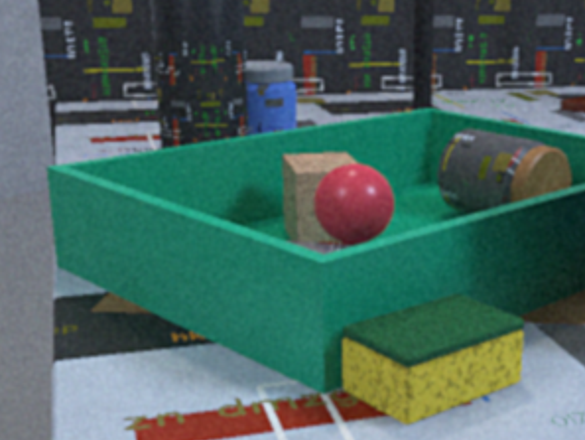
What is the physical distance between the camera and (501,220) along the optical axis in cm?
60.2

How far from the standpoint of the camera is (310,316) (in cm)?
53.0

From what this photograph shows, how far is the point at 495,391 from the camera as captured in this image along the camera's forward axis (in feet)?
1.74

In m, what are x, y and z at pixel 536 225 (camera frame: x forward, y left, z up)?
(0.628, -0.157, -0.003)

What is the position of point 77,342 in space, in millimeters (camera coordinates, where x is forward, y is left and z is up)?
(618, 129, -74)

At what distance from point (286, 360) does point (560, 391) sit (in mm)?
153

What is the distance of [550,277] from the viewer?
650 mm

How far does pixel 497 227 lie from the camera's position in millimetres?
601

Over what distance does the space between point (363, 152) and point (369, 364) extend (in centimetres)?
43.0

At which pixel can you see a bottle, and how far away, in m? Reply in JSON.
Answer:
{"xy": [197, 18], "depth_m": 0.829}

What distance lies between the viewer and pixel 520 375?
21.16 inches

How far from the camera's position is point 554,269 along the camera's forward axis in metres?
0.65

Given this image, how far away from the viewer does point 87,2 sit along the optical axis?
4.792ft

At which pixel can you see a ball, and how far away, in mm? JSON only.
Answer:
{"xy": [353, 204], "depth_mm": 676}
